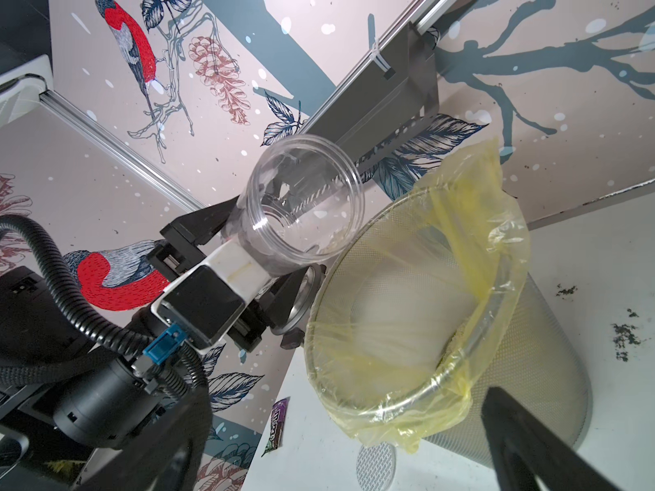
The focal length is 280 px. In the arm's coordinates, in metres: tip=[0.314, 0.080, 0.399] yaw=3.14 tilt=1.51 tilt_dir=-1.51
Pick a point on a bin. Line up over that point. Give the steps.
Bin: at (548, 355)
Where the gripper would land: below the image
Error right in the image ~ 0.051 m
Error up in the image ~ 0.131 m
Image right, in the arm's axes = (cos(yaw), sin(yaw)) = (cos(3.14), sin(3.14)) = (-1.000, 0.002)
Image up, in the arm's axes = (-sin(yaw), cos(yaw)) = (-0.002, -1.000)
Move = error right * image right + error up * image up = 0.051 * (-1.000, 0.002) + 0.131 * (-0.002, -1.000) = (-0.051, -0.131) m
Target = tip + move = (0.314, 0.080) + (-0.051, -0.131) = (0.263, -0.051) m
Distance to move = sqrt((-0.051)**2 + (-0.131)**2) = 0.141 m
Already lined up (within 0.02 m)? 0.141 >= 0.02, so no
